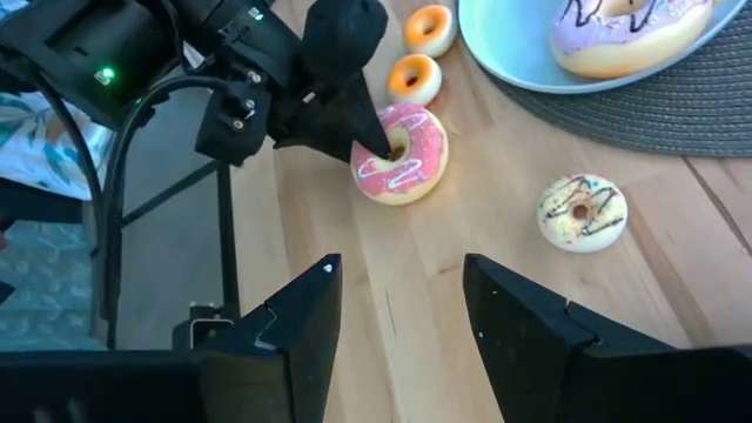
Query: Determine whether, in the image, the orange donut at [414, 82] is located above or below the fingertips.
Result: above
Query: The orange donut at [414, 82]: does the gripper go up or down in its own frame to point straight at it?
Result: up
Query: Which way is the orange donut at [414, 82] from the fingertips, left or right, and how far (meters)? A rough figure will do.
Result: right 0.02 m
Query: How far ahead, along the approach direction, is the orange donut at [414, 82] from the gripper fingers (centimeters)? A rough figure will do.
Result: about 24 cm
